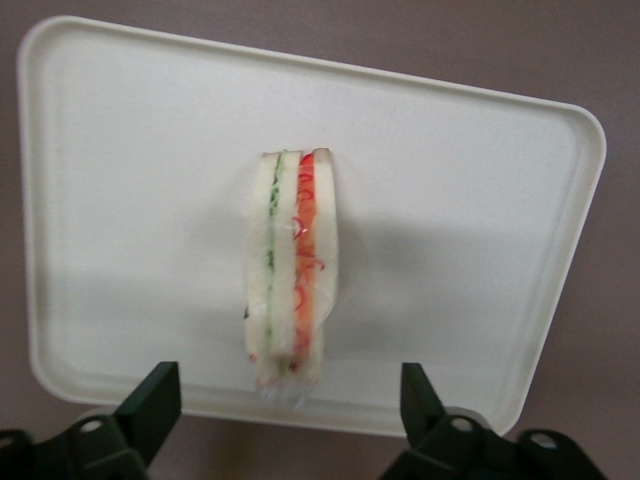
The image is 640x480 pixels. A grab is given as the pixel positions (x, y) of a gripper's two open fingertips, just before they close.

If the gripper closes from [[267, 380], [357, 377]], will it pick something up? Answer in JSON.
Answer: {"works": false, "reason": "slips"}

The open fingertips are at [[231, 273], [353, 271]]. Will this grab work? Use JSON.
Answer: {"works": true}

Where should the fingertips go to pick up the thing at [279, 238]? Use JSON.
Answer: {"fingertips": [[228, 269], [356, 266]]}

